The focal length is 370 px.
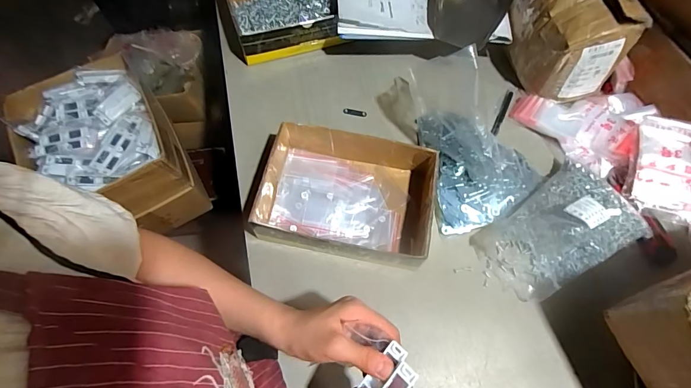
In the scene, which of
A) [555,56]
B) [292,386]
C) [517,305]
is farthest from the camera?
[555,56]

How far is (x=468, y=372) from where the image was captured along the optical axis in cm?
48.8

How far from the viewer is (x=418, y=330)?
0.518m

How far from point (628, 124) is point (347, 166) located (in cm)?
48.5

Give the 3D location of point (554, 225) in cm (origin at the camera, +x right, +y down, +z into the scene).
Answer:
(31.1, 4.6, 54.9)

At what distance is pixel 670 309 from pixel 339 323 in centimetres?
32.7

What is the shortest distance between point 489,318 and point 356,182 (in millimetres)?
283

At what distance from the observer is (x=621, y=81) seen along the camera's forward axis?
0.650 m

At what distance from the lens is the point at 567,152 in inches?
25.33

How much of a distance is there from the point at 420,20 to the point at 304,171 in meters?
0.344

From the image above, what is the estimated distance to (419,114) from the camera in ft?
2.214

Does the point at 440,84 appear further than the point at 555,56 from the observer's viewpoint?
Yes

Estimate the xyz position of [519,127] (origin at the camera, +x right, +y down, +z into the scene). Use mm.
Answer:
(312, -119, 661)

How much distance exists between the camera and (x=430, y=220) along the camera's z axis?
522 mm

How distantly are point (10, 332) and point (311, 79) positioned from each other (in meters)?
0.595

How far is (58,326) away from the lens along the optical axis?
0.213 metres

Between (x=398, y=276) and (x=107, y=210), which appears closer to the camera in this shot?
(x=107, y=210)

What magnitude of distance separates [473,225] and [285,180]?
1.000 ft

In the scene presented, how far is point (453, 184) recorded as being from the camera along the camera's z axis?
22.97 inches

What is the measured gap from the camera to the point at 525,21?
24.87 inches

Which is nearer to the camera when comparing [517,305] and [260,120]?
[517,305]

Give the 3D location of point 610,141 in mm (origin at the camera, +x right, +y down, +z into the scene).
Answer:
(448, -89, 623)

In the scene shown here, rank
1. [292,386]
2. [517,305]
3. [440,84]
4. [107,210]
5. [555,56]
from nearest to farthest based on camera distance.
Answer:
[107,210] → [292,386] → [517,305] → [555,56] → [440,84]
